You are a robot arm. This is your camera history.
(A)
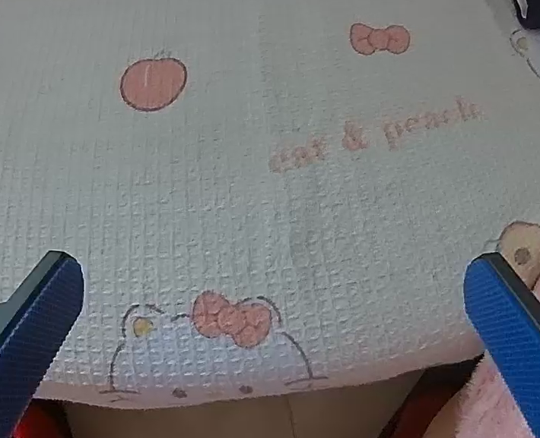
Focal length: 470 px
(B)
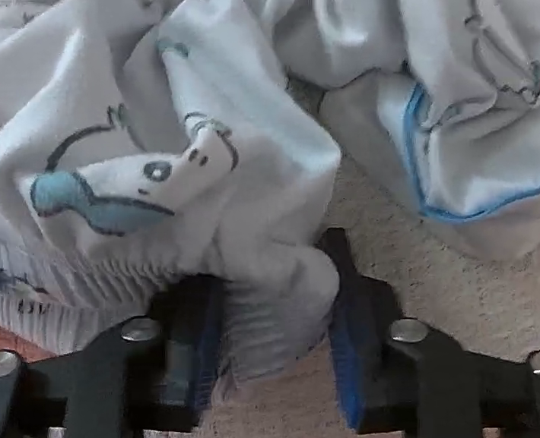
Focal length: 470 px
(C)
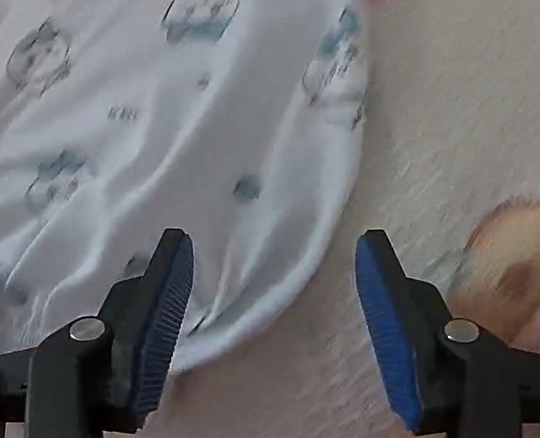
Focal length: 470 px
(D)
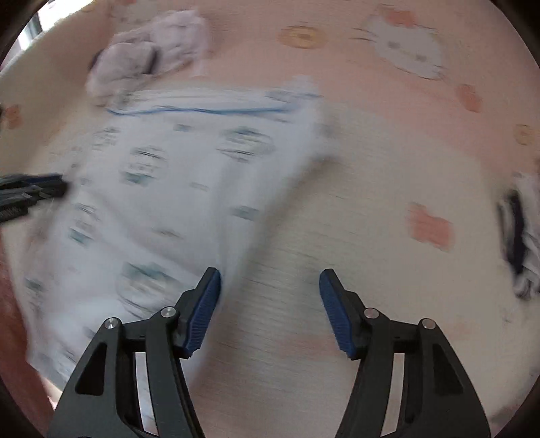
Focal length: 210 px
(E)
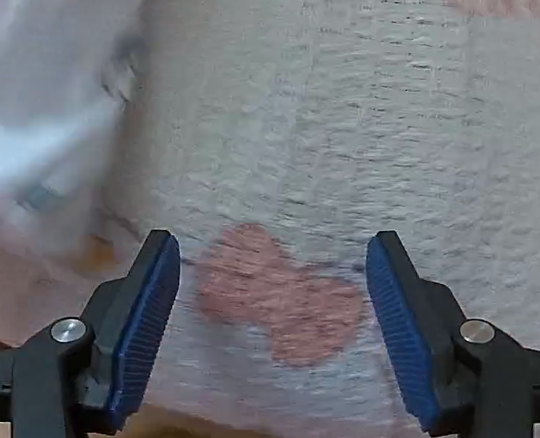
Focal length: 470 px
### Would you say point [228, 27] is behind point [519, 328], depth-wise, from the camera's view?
yes

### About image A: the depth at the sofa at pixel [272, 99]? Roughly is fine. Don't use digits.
thirty-eight centimetres

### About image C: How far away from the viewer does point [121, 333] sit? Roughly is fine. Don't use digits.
nine centimetres

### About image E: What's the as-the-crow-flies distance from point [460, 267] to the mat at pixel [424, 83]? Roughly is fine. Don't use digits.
seven centimetres

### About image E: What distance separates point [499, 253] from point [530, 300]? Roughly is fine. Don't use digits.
two centimetres

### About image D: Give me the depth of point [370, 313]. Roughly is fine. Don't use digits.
eight centimetres

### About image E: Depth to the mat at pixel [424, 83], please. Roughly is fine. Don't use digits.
sixteen centimetres

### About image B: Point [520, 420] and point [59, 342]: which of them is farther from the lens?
point [59, 342]

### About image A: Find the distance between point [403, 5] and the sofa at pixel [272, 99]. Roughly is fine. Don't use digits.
eighteen centimetres

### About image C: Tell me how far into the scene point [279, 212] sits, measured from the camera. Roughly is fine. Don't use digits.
twenty centimetres

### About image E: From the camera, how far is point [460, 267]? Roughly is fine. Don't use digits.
fifteen centimetres

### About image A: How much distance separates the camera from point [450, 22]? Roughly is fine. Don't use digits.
forty-one centimetres

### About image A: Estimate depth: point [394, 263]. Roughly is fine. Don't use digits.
thirty-two centimetres

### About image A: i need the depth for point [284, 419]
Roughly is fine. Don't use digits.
sixty-nine centimetres

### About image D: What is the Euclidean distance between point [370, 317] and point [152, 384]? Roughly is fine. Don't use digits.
nine centimetres

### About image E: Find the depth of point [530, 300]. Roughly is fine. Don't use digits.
fifteen centimetres

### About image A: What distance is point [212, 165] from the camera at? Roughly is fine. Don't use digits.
thirty-five centimetres

